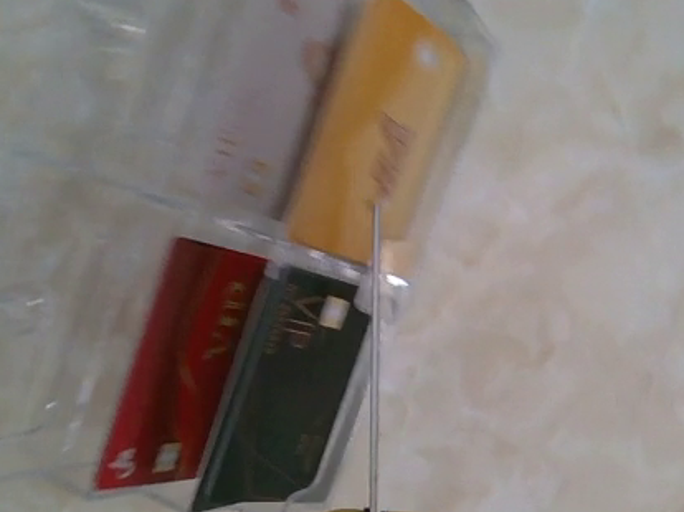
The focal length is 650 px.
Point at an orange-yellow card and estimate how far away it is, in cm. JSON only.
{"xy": [380, 124], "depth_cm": 22.2}
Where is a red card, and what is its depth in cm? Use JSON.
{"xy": [174, 355], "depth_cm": 21.5}
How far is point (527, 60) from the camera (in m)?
0.241
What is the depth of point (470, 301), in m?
0.245
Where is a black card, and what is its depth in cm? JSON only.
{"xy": [285, 388], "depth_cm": 22.9}
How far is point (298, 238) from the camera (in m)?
0.214
